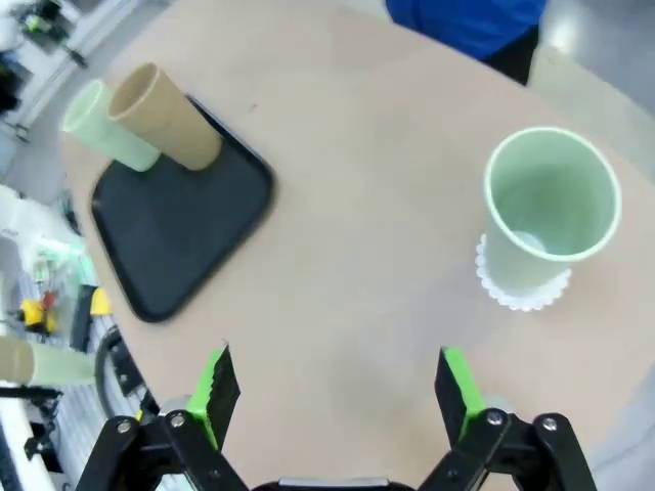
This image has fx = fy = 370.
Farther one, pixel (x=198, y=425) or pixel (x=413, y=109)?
pixel (x=413, y=109)
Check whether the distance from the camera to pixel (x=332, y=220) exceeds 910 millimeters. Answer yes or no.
no
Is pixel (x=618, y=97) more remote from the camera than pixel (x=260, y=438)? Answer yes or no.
yes
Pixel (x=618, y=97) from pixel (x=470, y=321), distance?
1588 millimeters
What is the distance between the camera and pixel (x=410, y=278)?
359 millimeters
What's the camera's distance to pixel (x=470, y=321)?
328 millimeters
